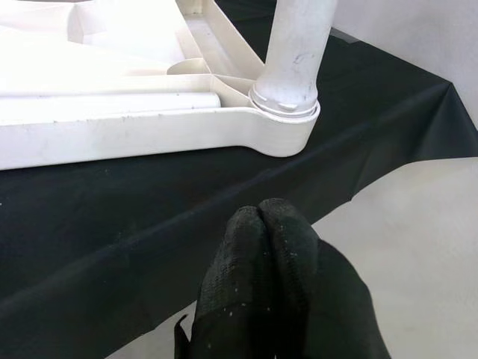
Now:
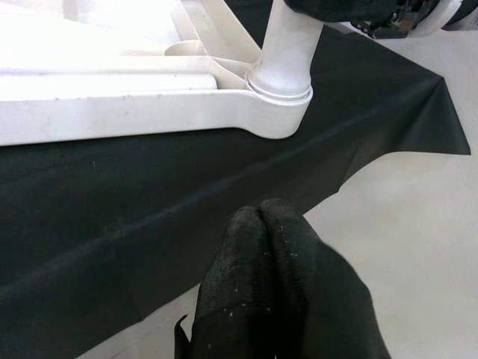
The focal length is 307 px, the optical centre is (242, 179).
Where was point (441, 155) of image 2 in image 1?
[455, 161]
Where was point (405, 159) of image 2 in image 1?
[418, 167]
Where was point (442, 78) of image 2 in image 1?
[451, 83]
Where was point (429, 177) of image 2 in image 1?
[444, 184]
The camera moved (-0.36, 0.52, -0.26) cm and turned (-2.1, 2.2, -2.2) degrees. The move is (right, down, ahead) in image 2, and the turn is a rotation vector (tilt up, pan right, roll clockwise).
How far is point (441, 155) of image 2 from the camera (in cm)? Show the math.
Same point in image 1: (455, 161)
Lens distortion: small
With the camera's turn undone = (455, 161) rotated by (2.1, -2.2, 2.2) degrees = (439, 158)
Disparity in y = 158 - 155 = 3 px, too small to triangulate
Depth ≈ 49.1 cm
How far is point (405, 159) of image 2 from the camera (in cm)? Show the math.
Same point in image 1: (418, 167)
Lens distortion: small
With the camera's turn undone = (418, 167) rotated by (2.1, -2.2, 2.2) degrees = (403, 162)
Disparity in y = 162 - 159 = 3 px, too small to triangulate
Depth ≈ 54.0 cm
